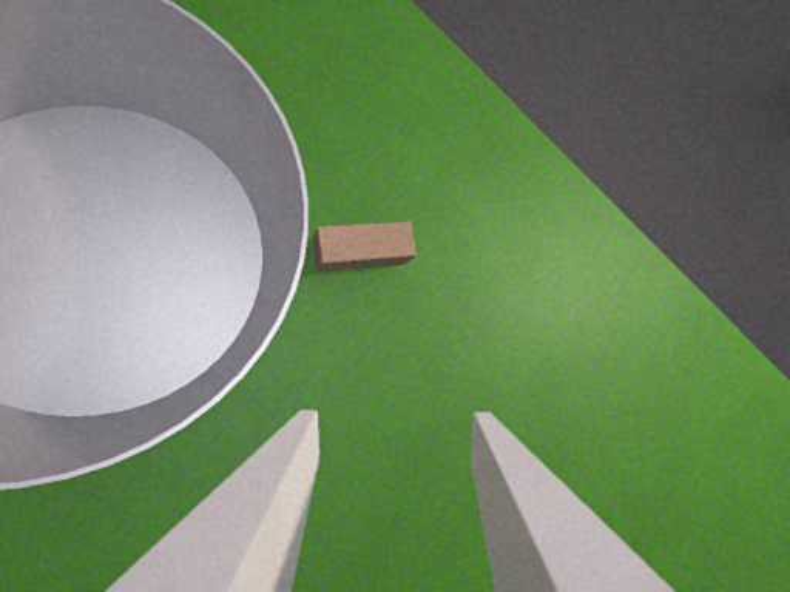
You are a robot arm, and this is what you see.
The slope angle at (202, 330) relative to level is 0 deg.
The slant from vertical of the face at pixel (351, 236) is 90 deg.
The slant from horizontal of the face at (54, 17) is 81 deg.
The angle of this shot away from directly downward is 19 deg.
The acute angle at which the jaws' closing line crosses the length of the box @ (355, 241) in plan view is 9 deg.
